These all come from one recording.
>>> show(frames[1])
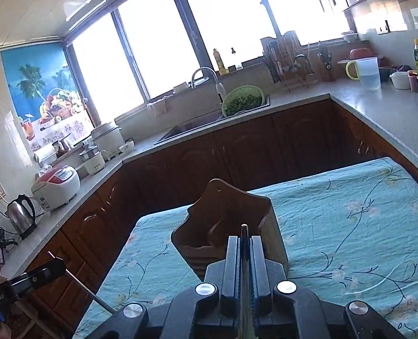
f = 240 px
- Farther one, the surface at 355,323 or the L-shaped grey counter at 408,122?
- the L-shaped grey counter at 408,122
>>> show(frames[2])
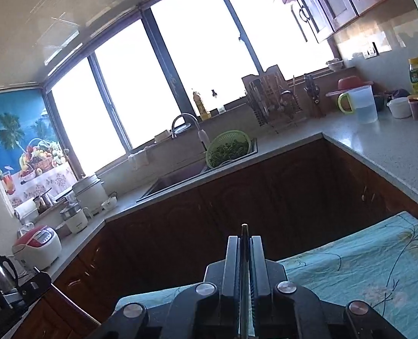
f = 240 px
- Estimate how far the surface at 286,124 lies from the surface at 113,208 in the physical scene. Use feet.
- around 4.2 ft
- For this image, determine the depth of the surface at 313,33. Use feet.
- around 3.7 ft
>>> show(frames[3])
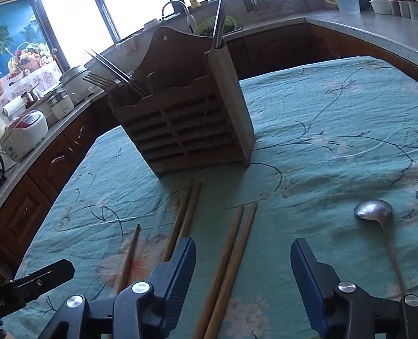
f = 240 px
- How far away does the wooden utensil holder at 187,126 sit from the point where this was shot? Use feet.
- around 0.8 ft
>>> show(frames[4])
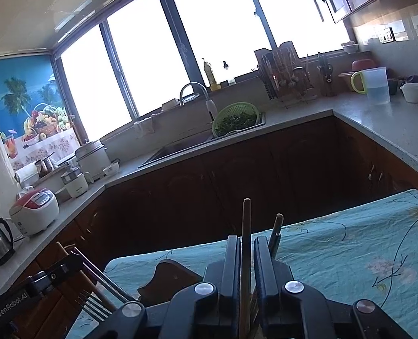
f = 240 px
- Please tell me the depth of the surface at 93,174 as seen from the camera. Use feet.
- around 5.3 ft
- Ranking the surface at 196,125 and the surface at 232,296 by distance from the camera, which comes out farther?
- the surface at 196,125
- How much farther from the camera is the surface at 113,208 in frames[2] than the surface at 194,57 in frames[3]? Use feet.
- 4.2 ft
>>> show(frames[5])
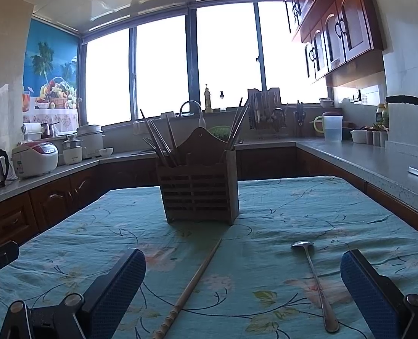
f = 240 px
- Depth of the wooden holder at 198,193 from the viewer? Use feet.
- around 1.4 ft
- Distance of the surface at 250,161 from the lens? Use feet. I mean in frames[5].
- around 4.7 ft
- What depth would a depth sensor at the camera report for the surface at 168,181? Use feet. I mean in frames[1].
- around 5.1 ft
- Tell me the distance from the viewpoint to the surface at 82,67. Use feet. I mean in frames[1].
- around 6.5 ft
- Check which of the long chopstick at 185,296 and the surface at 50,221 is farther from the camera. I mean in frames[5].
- the surface at 50,221
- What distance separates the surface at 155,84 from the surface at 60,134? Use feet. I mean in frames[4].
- around 3.2 ft
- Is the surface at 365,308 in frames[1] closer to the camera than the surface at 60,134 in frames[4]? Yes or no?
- yes
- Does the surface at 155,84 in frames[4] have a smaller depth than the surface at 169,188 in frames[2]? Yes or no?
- no
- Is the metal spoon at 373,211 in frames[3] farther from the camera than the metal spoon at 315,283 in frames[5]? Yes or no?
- no
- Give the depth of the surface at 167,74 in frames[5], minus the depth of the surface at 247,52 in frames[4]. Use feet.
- 1.8 ft
